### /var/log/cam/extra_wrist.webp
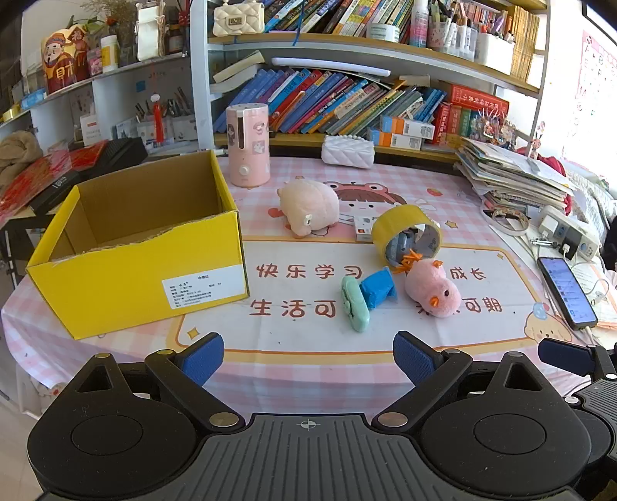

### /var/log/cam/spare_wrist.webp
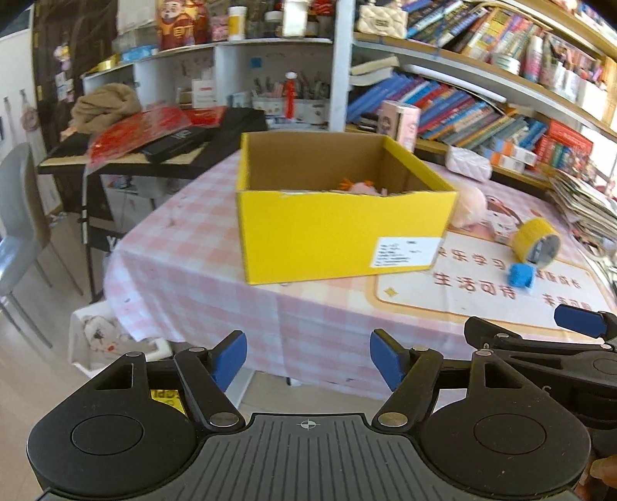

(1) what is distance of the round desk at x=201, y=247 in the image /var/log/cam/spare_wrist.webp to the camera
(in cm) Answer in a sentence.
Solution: The depth is 36.6 centimetres.
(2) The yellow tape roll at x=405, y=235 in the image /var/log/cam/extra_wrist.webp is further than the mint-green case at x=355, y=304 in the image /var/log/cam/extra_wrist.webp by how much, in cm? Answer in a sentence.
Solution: The yellow tape roll at x=405, y=235 in the image /var/log/cam/extra_wrist.webp sits 4.6 centimetres further back.
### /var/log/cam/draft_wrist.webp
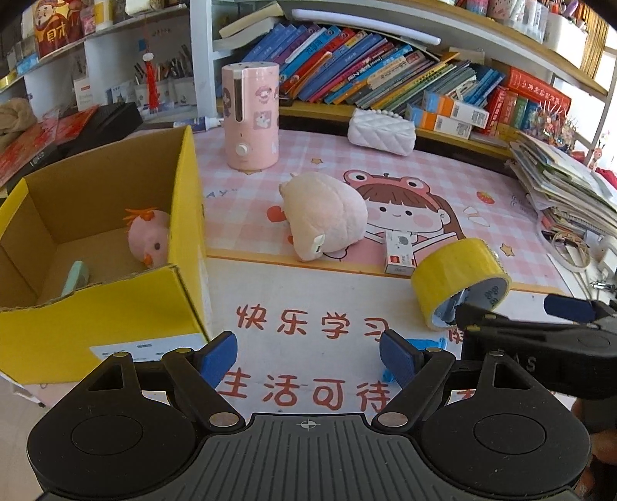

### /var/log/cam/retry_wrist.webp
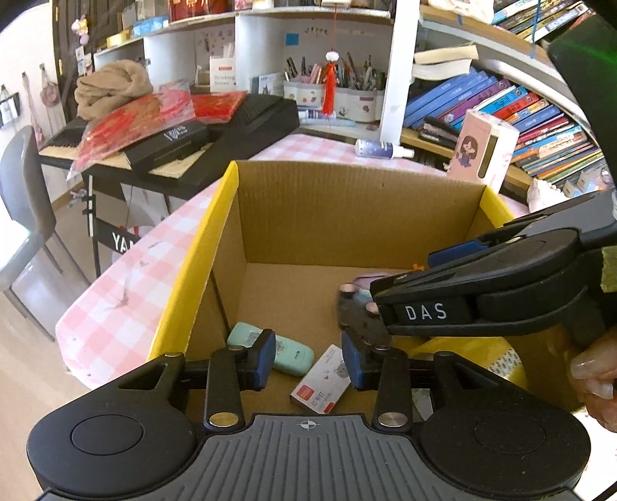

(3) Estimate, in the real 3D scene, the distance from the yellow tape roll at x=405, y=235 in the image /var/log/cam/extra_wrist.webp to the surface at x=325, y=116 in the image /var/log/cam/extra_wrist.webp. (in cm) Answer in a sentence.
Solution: I'd say 51.9 centimetres.
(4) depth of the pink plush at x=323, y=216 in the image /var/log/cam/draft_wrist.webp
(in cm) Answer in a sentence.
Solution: The depth is 25.1 centimetres.
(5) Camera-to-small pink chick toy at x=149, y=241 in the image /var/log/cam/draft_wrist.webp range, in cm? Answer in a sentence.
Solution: It's roughly 24.0 centimetres from the lens.
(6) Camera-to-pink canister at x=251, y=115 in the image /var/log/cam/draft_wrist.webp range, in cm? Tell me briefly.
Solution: 34.7 centimetres from the camera.
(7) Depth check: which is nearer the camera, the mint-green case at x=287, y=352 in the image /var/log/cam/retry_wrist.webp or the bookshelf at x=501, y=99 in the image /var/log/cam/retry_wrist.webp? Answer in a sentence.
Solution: That would be the mint-green case.
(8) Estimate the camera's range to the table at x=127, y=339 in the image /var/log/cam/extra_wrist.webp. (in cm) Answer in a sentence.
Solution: I'd estimate 26.9 centimetres.
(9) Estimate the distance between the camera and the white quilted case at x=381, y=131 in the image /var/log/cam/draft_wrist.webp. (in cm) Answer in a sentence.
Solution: I'd estimate 45.1 centimetres.
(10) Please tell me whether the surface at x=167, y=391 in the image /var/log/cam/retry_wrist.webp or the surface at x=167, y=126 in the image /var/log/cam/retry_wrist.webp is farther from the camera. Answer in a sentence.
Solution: The surface at x=167, y=126 in the image /var/log/cam/retry_wrist.webp sits farther back.
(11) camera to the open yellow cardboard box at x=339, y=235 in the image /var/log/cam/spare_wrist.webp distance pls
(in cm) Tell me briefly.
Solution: Estimated at 29.1 centimetres.
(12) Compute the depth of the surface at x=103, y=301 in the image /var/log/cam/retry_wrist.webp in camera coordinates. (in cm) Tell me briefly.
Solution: Close to 24.8 centimetres.
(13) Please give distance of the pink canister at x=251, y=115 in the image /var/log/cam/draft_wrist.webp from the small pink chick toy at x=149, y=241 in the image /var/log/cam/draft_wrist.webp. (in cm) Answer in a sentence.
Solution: My estimate is 22.2 centimetres.
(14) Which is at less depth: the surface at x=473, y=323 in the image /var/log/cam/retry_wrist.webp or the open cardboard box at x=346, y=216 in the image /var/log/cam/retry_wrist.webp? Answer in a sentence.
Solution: It's the surface at x=473, y=323 in the image /var/log/cam/retry_wrist.webp.
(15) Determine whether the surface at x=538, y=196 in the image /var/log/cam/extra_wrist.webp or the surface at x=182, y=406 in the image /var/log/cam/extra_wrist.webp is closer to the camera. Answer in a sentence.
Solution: The surface at x=182, y=406 in the image /var/log/cam/extra_wrist.webp is in front.
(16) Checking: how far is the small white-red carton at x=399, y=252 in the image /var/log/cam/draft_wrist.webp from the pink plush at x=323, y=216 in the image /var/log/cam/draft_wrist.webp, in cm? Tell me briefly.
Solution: Around 9.6 centimetres, point to point.
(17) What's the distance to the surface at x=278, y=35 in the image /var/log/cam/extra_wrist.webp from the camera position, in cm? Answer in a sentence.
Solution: The surface at x=278, y=35 in the image /var/log/cam/extra_wrist.webp sits about 51.1 centimetres away.
